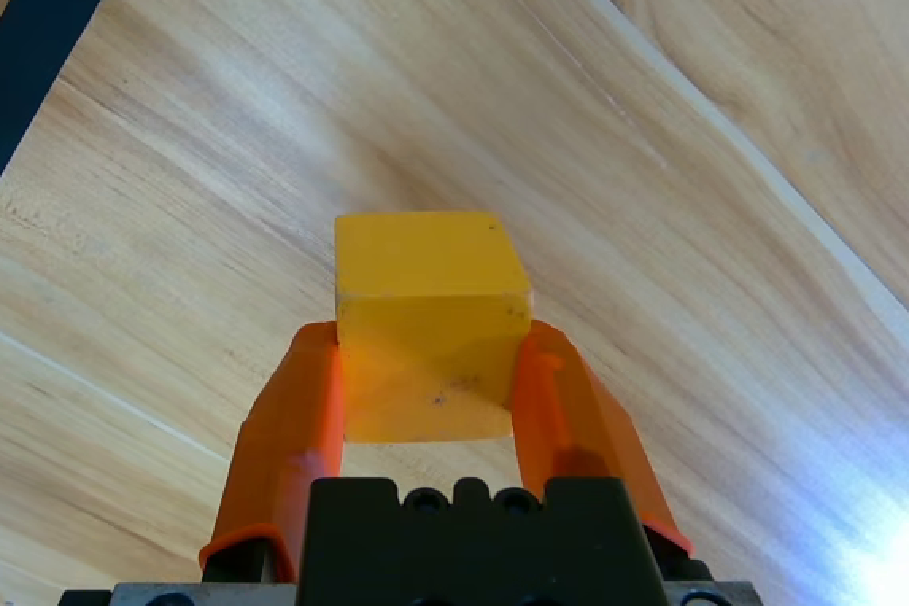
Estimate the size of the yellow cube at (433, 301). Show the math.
Physical span ≈ 5.4 cm
Endpoints: (432, 212), (436, 439)
Span in pixels = √((436 - 432)² + (439 - 212)²) = 227 px
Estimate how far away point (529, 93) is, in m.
0.20
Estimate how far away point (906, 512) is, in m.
0.29
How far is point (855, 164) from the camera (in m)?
0.21
